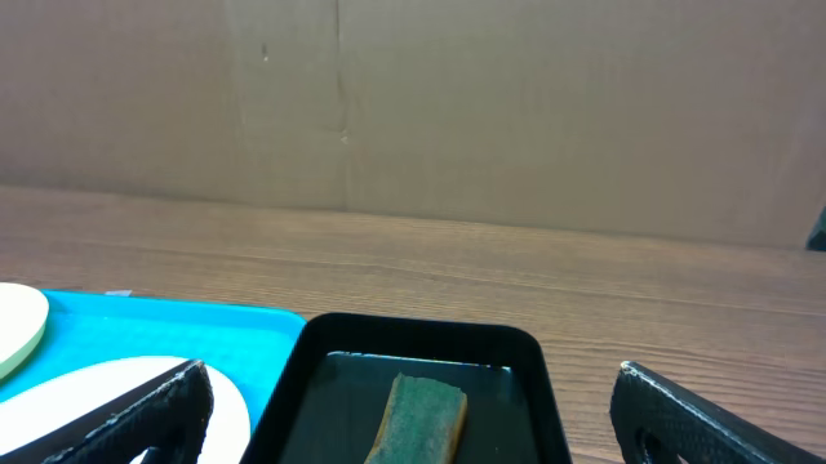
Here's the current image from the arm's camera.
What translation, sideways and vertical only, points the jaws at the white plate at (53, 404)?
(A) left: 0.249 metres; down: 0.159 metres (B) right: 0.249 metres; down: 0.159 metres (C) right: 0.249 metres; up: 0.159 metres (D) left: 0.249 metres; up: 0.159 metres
A
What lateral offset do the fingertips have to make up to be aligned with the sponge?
right: 0.011 metres
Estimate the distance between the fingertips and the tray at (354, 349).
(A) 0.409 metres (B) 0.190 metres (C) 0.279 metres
C
